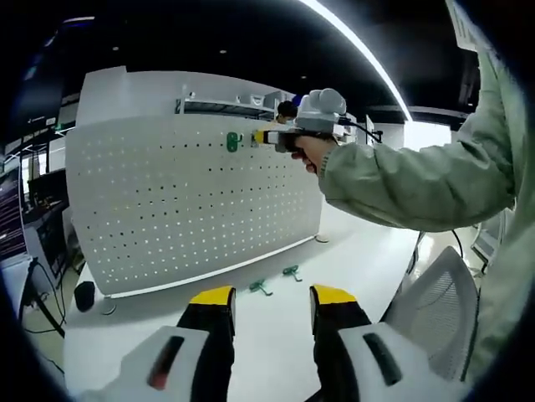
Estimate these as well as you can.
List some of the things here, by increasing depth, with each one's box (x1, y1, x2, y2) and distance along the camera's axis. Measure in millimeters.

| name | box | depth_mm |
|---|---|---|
| white pegboard | [66, 115, 322, 295] | 292 |
| green plastic hook | [227, 131, 242, 152] | 357 |
| green plastic hook | [249, 279, 273, 296] | 366 |
| green plastic hook | [283, 265, 303, 282] | 422 |

